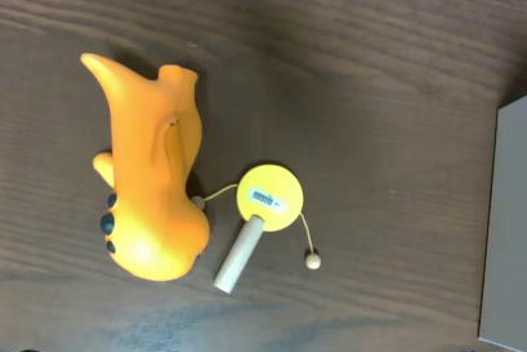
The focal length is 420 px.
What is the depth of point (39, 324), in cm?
30.7
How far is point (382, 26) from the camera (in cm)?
33.7
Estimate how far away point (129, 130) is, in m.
0.260
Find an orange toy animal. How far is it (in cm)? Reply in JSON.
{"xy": [153, 223], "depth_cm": 25.2}
